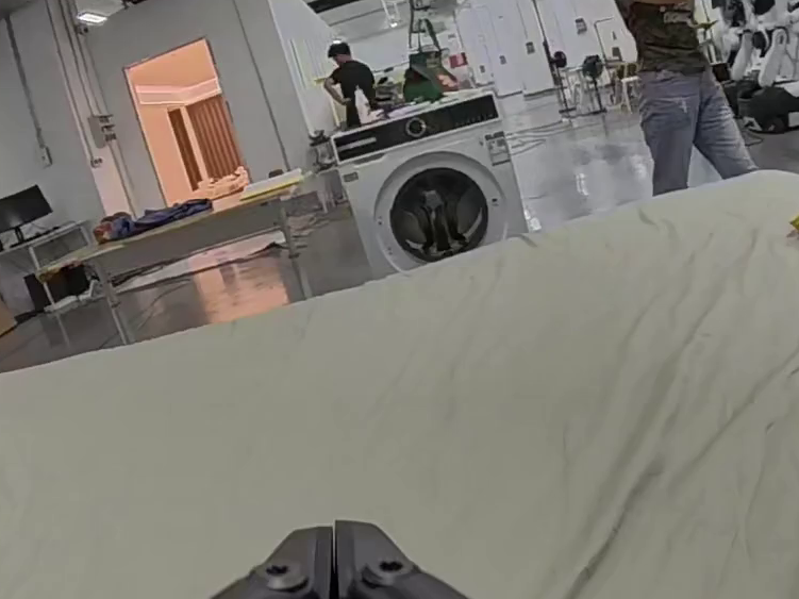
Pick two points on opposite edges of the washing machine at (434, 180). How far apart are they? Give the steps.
Actual size ≈ 58.6 cm
Edge pixels: (350, 203), (510, 160)
Size in pixels = √((510 − 350)² + (203 − 160)²) = 166 px
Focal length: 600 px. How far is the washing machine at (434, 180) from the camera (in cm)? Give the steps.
Depth = focal length × actual size ÷ size in pixels = 600 × 58.6 ÷ 166 = 211.8 cm
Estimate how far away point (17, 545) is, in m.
0.564
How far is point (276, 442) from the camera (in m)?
0.659
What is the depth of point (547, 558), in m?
0.377
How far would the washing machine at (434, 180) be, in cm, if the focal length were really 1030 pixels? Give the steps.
Depth = focal length × actual size ÷ size in pixels = 1030 × 58.6 ÷ 166 = 363.6 cm
